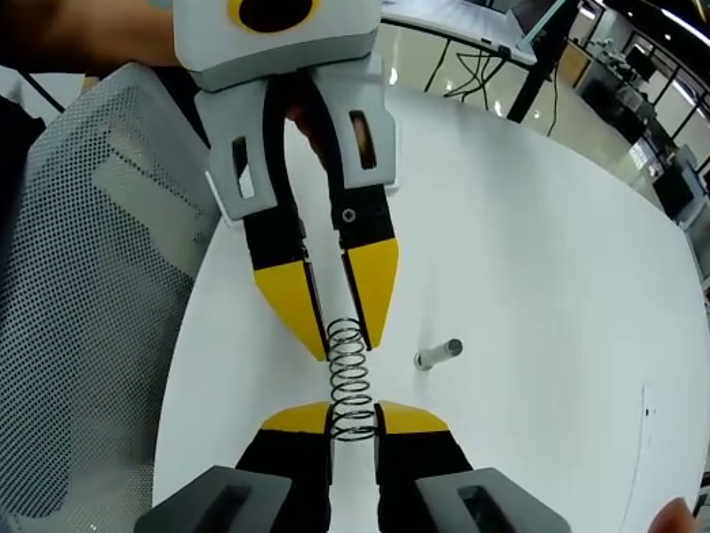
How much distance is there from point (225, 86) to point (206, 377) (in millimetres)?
198

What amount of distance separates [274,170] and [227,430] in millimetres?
184

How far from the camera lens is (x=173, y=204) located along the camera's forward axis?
231mm

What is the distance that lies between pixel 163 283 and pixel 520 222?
0.39m

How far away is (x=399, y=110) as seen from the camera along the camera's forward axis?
37.4 cm

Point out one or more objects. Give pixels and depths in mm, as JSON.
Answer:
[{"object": "short metal pin", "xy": [438, 352], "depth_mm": 178}]

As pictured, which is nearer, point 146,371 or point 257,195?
point 257,195

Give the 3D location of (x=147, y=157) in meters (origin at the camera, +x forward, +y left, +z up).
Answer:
(0.189, 0.177, 0.098)

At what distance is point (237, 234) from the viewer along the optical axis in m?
0.25

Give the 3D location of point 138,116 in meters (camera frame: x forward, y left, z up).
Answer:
(0.164, 0.176, 0.128)

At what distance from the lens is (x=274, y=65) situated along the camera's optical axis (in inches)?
3.63

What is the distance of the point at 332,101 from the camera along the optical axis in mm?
107

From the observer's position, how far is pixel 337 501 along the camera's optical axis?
159mm

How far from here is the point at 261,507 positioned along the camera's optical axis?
42 mm

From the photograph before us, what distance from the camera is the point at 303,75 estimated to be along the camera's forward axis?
0.11 m

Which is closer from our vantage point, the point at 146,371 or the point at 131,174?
the point at 131,174

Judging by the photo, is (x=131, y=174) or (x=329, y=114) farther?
(x=131, y=174)

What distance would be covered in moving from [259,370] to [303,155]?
9.07 inches
